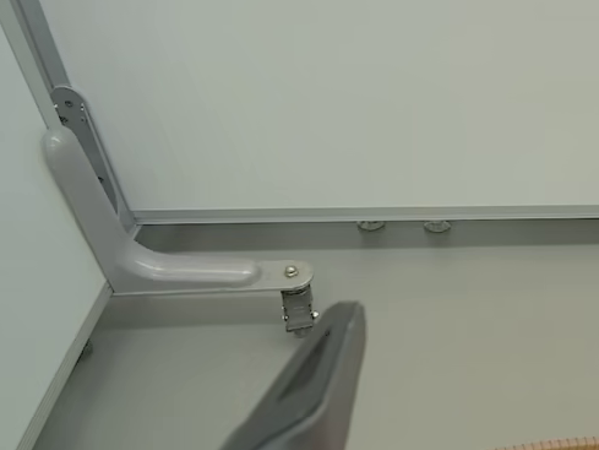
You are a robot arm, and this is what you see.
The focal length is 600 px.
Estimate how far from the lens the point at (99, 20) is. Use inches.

Roughly 26in from the viewpoint.

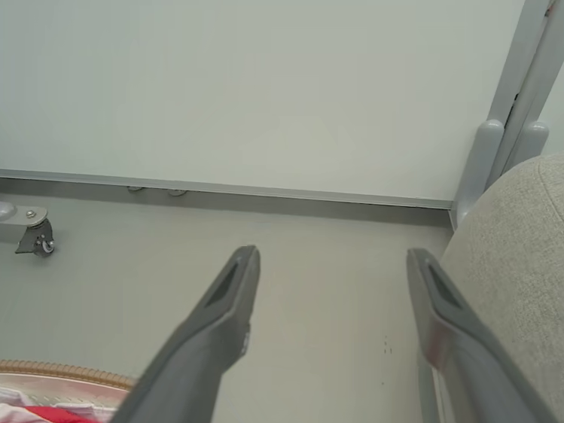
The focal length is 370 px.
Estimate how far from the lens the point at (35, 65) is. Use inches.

Roughly 24in from the viewpoint.

